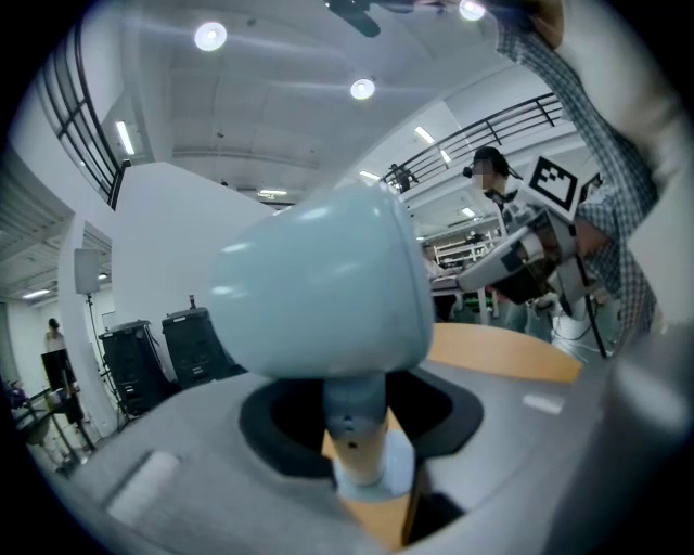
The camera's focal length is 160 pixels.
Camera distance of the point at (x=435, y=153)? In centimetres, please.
Approx. 310.4 centimetres.

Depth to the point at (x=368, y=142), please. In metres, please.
Approx. 3.675 metres.

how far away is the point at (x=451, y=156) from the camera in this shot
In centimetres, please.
Approx. 310.8 centimetres.

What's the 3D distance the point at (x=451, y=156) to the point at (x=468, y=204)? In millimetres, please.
Approx. 1342 millimetres.

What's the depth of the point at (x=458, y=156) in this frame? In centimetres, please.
Approx. 282.3 centimetres.

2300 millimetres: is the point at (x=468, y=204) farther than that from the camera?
Yep.

